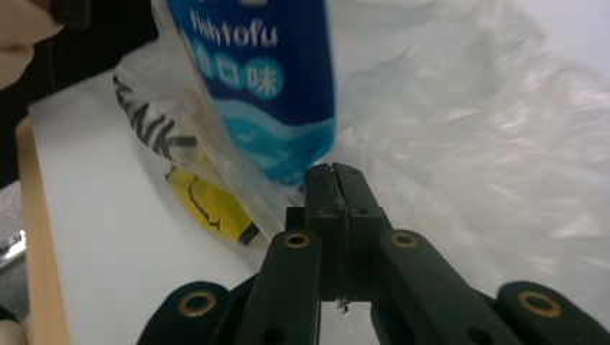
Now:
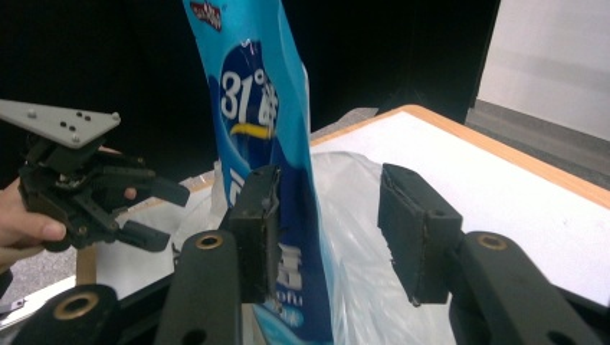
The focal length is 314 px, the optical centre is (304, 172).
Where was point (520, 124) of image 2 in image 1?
out of view
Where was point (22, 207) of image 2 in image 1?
out of view
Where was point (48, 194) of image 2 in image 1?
out of view
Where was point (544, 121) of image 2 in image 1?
out of view
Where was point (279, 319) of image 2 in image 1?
[250, 99]
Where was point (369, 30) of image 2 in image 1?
out of view
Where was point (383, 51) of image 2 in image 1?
out of view
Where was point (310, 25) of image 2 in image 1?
out of view
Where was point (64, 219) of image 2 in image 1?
out of view
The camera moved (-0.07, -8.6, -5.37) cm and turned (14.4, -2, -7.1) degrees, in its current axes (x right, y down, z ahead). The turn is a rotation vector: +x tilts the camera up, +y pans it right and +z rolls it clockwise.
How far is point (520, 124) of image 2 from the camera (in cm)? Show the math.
Match in image 1: out of view, so can't triangulate
Depth by eye ~ 160.4 cm
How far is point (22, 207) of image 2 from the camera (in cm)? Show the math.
Match in image 1: out of view, so can't triangulate
Depth by eye ~ 26.1 cm
